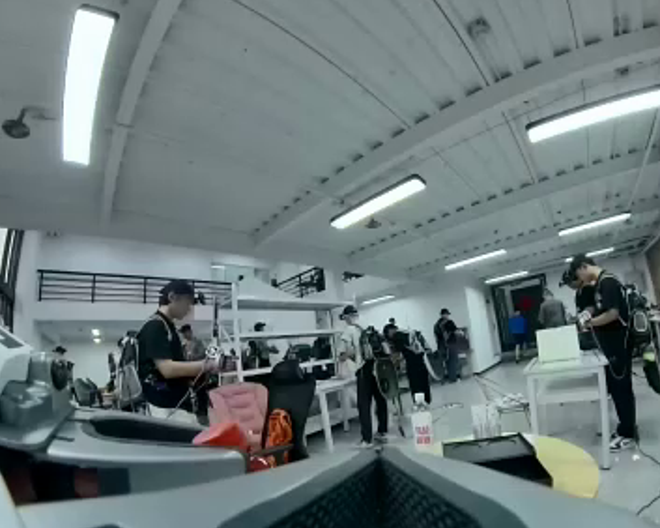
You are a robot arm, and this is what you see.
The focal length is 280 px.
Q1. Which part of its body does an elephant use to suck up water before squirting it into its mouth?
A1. An elephant uses its trunk to suck up water.

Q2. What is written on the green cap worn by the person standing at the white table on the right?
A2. The cap on the person at the right-hand table is dark, not green, and no writing on it can be read.

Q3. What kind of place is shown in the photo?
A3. A large indoor workshop or training room

Q4. Farther one, the spot at pixel x=548, y=336 or the spot at pixel x=472, y=285?
A4. The spot at pixel x=472, y=285

Q5. Tell me how far into the scene the spot @ x=487, y=454 sits, measured from the camera. In centimetres, please.
A5. 55 cm

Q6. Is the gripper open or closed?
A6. It's not possible to tell, because the gripper's jaws can't be clearly made out in this view.

